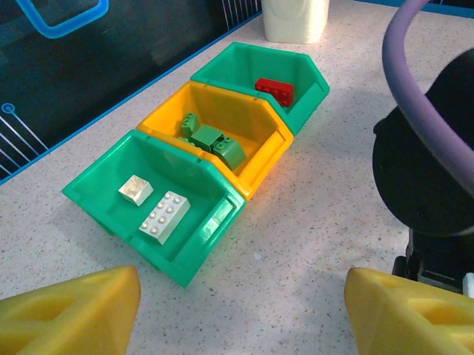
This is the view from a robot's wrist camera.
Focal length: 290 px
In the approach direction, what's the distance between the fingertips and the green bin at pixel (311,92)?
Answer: 14.9in
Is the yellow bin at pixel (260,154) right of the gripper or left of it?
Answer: Right
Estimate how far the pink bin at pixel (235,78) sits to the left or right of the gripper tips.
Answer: This photo doesn't show any pink bin.
